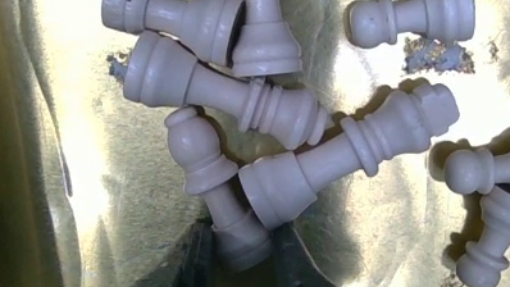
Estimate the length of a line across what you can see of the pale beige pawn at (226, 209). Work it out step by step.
Real size ~ 4.4 cm
Edge pixels: (176, 110), (255, 264)
Size in the image = sqrt((255 - 176)**2 + (264 - 110)**2) = 173 px
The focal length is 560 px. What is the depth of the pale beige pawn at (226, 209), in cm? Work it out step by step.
Depth = focal length * real size / size in the image = 560 * 4.4 / 173 = 14.2 cm
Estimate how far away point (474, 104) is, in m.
0.14
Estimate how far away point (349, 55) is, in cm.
14.2
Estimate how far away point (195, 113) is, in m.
0.14
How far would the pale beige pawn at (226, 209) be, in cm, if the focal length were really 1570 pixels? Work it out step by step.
Depth = focal length * real size / size in the image = 1570 * 4.4 / 173 = 39.9 cm
